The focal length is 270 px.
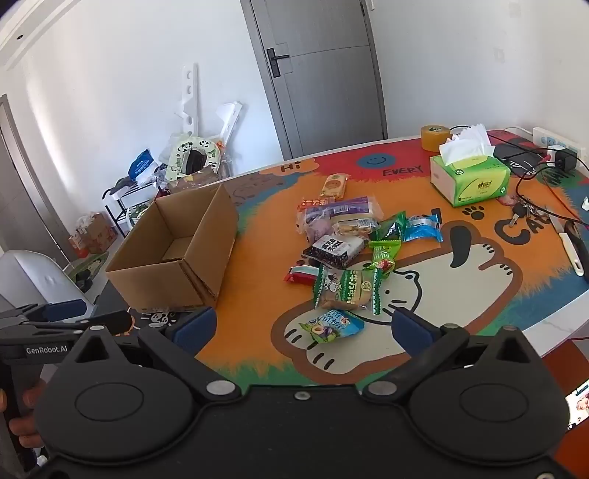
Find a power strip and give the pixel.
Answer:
(559,142)

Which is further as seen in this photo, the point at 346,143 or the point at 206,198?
the point at 346,143

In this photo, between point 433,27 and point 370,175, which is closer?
point 370,175

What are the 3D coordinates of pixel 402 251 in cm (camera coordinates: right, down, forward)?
(14.0, 1.2, 36.8)

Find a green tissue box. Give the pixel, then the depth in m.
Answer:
(475, 177), 0.376 m

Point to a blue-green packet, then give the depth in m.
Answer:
(333, 324), 0.280 m

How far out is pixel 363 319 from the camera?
0.300 meters

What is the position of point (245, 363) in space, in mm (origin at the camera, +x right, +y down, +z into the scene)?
(-64, 135, 286)

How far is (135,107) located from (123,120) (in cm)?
15.5

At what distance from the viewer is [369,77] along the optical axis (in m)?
1.744

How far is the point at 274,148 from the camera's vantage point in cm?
202.6

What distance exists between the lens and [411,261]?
1.149 feet

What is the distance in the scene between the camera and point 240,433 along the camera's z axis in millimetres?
42

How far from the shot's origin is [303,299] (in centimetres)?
34.4

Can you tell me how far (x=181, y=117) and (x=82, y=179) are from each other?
1.232 meters

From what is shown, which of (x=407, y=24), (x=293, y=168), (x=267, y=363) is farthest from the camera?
(x=407, y=24)

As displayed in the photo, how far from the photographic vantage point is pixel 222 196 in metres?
0.433

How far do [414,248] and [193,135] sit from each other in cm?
184.0

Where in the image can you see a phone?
(578,403)

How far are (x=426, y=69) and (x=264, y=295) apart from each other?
4.444ft

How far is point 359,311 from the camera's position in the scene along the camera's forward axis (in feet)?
1.011
